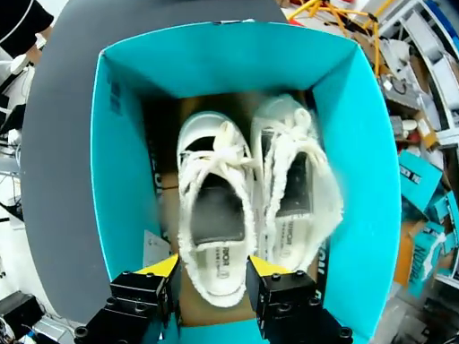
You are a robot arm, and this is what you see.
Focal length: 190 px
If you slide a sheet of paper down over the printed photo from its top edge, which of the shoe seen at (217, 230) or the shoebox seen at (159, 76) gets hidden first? the shoebox
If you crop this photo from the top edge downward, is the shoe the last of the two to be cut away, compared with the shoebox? yes
